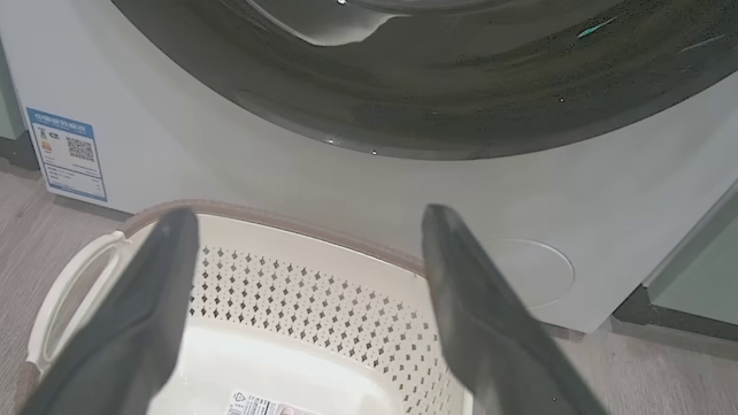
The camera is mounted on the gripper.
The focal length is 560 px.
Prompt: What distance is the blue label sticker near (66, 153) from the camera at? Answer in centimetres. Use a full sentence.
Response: From the look of it, the blue label sticker near (66, 153) is 56.5 cm from the camera.

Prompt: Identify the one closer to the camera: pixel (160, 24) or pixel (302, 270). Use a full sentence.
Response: Weighing pixel (160, 24) against pixel (302, 270) for camera distance, the nearer is pixel (160, 24).

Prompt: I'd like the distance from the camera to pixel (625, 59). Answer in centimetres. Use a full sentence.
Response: The camera is separated from pixel (625, 59) by 35.9 cm.

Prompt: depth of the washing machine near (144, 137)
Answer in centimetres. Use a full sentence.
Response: The depth of the washing machine near (144, 137) is 52.9 cm.

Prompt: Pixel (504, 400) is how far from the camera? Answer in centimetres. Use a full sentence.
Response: The camera's distance to pixel (504, 400) comes out to 7.0 cm.

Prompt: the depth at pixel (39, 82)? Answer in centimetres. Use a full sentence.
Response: The z-distance from the camera to pixel (39, 82) is 50.1 cm.

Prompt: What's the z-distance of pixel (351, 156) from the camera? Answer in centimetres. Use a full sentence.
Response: Pixel (351, 156) lies at roughly 50.4 cm from the camera.

